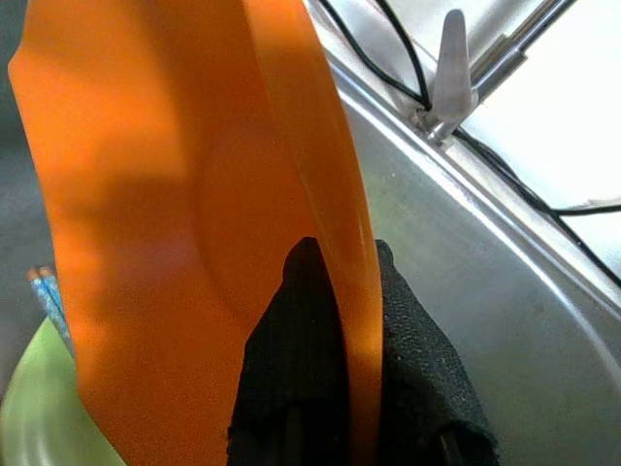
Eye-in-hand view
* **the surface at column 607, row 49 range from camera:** 12 in
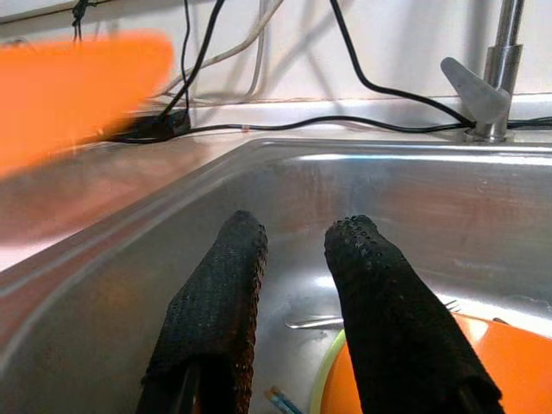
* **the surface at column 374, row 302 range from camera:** 3 in
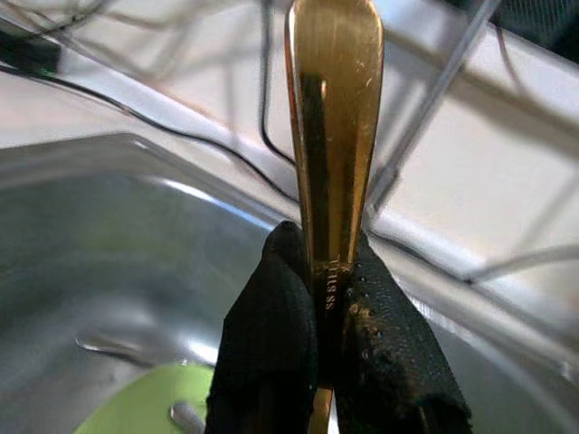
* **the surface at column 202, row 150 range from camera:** 17 in
